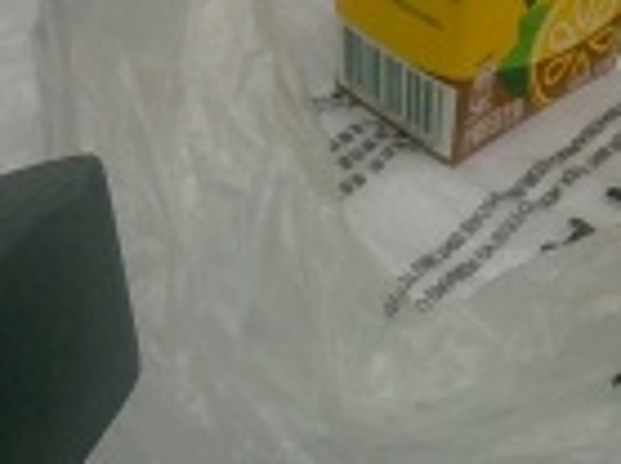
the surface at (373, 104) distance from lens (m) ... 0.229
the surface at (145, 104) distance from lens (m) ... 0.147
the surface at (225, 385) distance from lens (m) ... 0.129
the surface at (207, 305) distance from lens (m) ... 0.141
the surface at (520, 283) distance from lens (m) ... 0.154
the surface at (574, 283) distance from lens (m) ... 0.152
